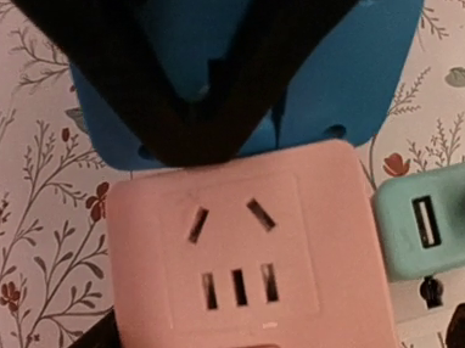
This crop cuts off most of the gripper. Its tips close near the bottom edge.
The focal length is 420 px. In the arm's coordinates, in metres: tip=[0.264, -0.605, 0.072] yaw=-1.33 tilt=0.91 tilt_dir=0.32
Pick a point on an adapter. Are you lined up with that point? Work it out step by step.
Adapter: at (246, 261)
Spot straight below the gripper: (294, 332)
Gap right in the image: about -0.007 m
Gap up in the image: about 0.015 m
Image right, in the arm's axes = (cos(yaw), sin(yaw)) = (cos(-1.33), sin(-1.33)) = (0.238, -0.971)
Image up, in the arm's axes = (-sin(yaw), cos(yaw)) = (0.971, 0.238)
Move = gap right * image right + gap up * image up = -0.007 * (0.238, -0.971) + 0.015 * (0.971, 0.238) = (0.013, 0.010) m
Target = tip + move = (0.264, -0.605) + (0.013, 0.010) = (0.277, -0.595) m
Length of the move = sqrt(0.013^2 + 0.010^2) = 0.016 m
Lined up (within 0.02 m)? 0.016 < 0.02, so yes
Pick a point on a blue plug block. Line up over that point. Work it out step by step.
Blue plug block: at (433, 230)
Spot straight below the gripper: (294, 332)
Gap right in the image: about 0.034 m
Gap up in the image: about 0.022 m
Image right, in the arm's axes = (cos(yaw), sin(yaw)) = (cos(-1.33), sin(-1.33)) = (0.238, -0.971)
Image up, in the arm's axes = (-sin(yaw), cos(yaw)) = (0.971, 0.238)
Move = gap right * image right + gap up * image up = 0.034 * (0.238, -0.971) + 0.022 * (0.971, 0.238) = (0.029, -0.028) m
Target = tip + move = (0.264, -0.605) + (0.029, -0.028) = (0.293, -0.633) m
Length of the move = sqrt(0.029^2 + (-0.028)^2) = 0.040 m
Lined up already (within 0.02 m)? 0.040 >= 0.02, so no
